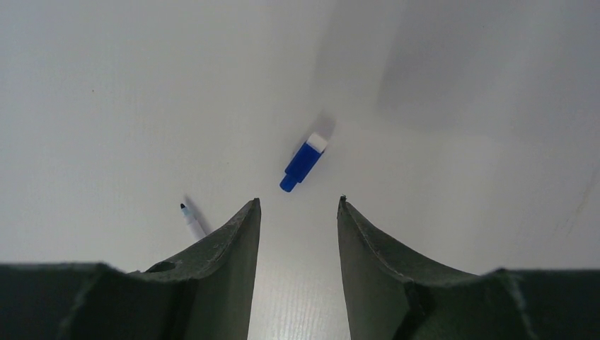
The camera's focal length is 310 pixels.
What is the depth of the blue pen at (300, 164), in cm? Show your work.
Real size: about 4.1 cm
Edge pixels: (283, 189), (321, 136)
Size in the image = sqrt((321 - 283)^2 + (189 - 136)^2) = 65 px
Distance = focal length * real size / size in the image = 310 * 4.1 / 65 = 19.6 cm
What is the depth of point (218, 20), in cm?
19.0
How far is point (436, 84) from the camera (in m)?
0.17
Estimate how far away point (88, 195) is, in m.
0.25
